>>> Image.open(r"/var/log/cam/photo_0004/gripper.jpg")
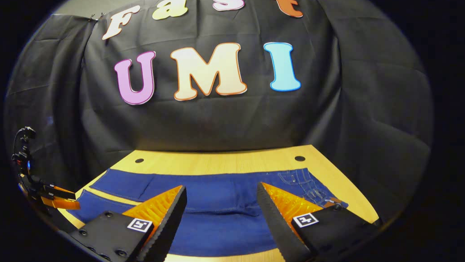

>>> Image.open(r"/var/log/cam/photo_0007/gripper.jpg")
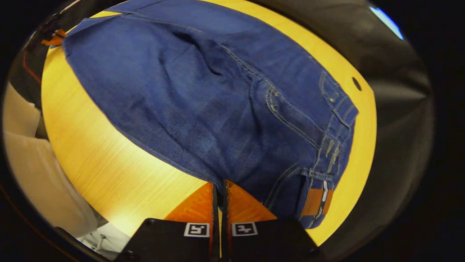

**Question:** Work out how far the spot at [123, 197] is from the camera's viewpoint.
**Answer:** about 13.1 cm

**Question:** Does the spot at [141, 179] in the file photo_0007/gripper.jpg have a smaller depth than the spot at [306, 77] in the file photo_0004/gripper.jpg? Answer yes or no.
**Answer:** yes

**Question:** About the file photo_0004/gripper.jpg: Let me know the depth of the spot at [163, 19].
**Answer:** about 54.2 cm

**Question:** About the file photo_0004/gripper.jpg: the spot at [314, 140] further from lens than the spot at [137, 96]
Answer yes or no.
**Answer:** yes

